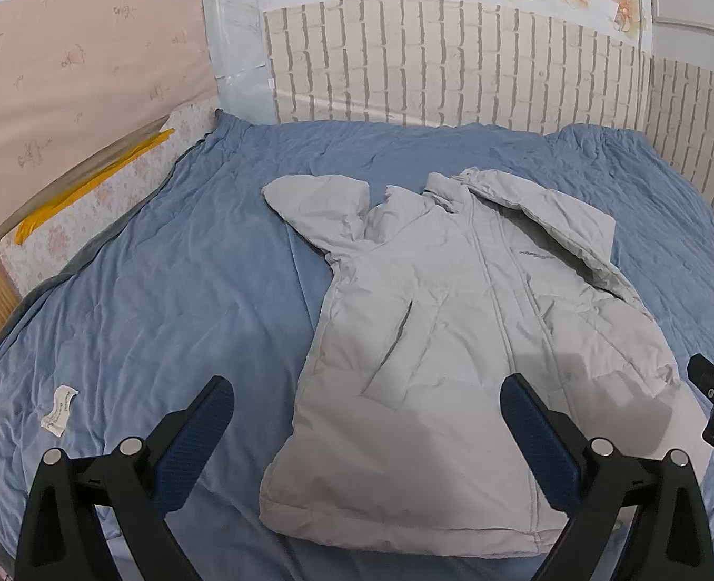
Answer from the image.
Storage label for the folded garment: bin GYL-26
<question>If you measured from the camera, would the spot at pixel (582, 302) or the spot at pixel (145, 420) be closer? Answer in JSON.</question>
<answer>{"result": "spot at pixel (145, 420)"}</answer>
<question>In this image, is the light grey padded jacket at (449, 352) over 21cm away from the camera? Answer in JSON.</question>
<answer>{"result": true}</answer>
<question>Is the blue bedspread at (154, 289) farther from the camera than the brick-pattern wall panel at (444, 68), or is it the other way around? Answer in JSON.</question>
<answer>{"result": "brick-pattern wall panel"}</answer>
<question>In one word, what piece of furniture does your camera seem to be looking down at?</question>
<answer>Bed</answer>
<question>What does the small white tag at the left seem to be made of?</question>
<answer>Thin fabric or paper</answer>
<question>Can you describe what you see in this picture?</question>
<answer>A light grey padded jacket is spread out on blue bedding, with patterned walls behind it and dark gripper arms in the foreground.</answer>
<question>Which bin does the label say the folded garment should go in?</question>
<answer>The folded garment should go in bin GYL-26.</answer>
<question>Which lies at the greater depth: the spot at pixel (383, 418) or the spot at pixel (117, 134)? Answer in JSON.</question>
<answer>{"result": "spot at pixel (117, 134)"}</answer>
